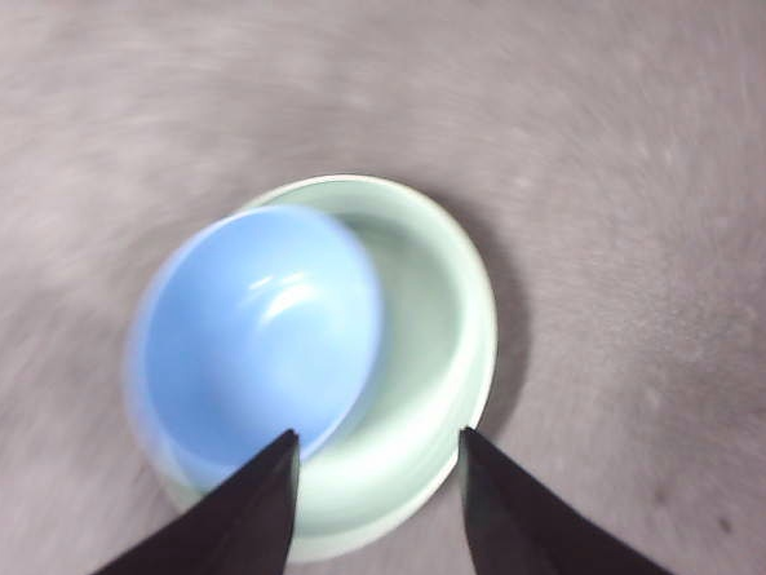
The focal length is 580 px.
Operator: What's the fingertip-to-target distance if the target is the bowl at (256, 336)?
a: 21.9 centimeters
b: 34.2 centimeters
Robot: a
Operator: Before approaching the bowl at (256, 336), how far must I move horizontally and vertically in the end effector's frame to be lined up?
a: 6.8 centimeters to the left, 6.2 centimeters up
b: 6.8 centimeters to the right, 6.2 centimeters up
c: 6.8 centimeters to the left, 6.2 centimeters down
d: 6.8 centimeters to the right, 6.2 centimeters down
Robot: c
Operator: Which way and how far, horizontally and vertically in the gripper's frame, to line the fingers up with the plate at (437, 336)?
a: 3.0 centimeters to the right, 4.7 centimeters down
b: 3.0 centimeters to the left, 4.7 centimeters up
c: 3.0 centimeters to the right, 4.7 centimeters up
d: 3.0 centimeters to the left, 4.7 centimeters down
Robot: a
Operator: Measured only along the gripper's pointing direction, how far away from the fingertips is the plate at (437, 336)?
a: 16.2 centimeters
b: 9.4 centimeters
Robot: a
